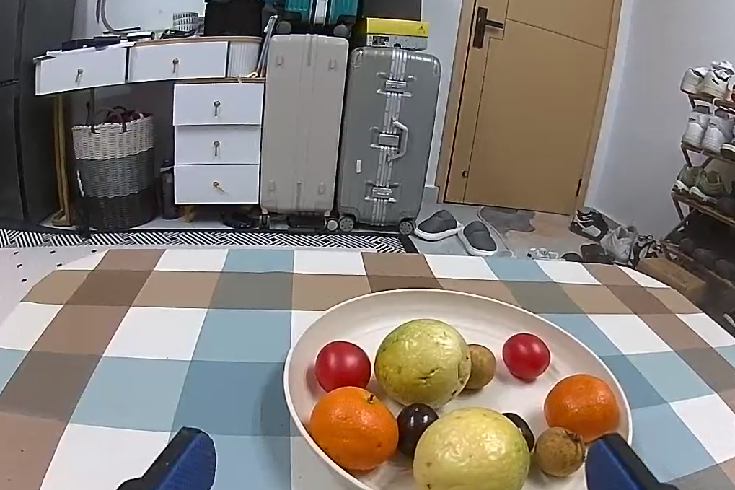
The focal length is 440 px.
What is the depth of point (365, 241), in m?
1.91
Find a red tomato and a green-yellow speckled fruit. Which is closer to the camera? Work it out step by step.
Red tomato: at (340, 364), depth ≈ 26.7 cm
Green-yellow speckled fruit: at (473, 462), depth ≈ 18.7 cm
Depths: 18.7 < 26.7
Closer: green-yellow speckled fruit
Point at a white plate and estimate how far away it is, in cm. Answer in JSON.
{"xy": [361, 322], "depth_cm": 33.5}
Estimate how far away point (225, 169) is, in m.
1.76
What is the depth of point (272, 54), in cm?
153.9
